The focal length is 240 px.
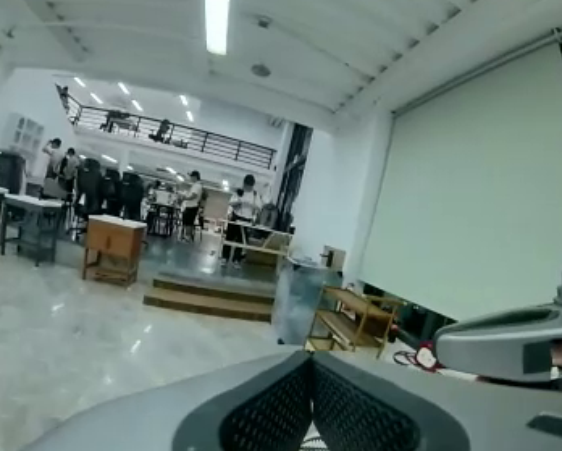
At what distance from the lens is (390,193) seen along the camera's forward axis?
84.75 inches

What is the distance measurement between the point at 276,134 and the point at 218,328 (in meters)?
3.975

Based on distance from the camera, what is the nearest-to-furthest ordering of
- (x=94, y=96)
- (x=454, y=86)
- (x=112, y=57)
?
(x=454, y=86) → (x=112, y=57) → (x=94, y=96)

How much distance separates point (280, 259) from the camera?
390.8 cm

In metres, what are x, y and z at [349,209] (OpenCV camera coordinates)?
(0.712, -0.171, 2.467)

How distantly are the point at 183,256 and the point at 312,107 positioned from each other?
9.913ft

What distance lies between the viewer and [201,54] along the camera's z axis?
8.120 feet

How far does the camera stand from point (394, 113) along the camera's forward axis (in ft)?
7.524

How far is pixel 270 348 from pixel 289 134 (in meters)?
3.910

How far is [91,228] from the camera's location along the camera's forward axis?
246.2cm

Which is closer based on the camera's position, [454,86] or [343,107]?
[454,86]

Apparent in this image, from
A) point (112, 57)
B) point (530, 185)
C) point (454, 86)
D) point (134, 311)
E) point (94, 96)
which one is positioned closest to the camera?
point (530, 185)

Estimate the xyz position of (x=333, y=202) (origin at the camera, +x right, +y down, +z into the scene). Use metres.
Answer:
(0.629, -0.276, 2.877)

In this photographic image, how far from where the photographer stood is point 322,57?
2.198 meters

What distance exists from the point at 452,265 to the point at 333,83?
2373 millimetres

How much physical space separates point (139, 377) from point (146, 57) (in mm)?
3491

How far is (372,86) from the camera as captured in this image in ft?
7.632

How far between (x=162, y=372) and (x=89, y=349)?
0.552 meters

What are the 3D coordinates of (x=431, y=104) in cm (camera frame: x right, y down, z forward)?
(129.7, -107.9, 177.6)

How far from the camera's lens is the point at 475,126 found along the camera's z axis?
1325 mm

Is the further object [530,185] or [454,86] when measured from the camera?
[454,86]

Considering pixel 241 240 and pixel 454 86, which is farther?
pixel 241 240

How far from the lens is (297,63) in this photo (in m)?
2.399
